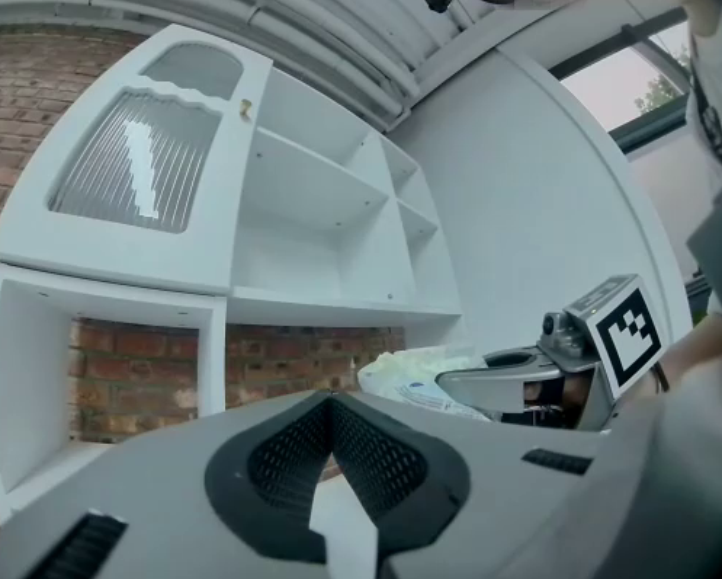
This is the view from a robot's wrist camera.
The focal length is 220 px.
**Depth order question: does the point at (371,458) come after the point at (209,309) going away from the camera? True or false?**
false

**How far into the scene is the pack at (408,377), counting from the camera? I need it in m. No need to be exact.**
0.19

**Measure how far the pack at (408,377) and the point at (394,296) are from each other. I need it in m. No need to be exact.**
0.37

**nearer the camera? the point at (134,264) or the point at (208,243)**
point at (134,264)

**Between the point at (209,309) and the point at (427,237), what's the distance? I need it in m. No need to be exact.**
0.76

